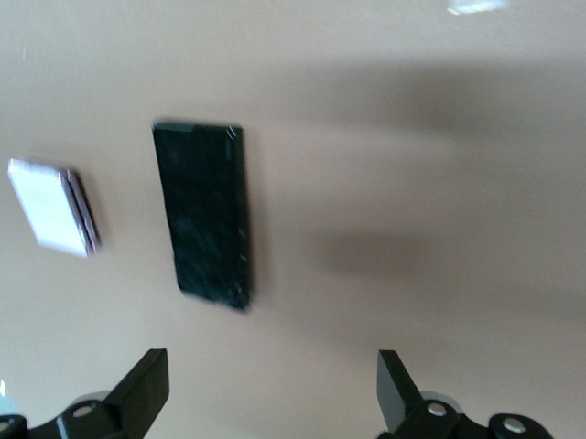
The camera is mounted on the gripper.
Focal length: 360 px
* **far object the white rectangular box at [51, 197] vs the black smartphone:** white rectangular box
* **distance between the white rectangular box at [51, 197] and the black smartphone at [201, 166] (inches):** 7.1
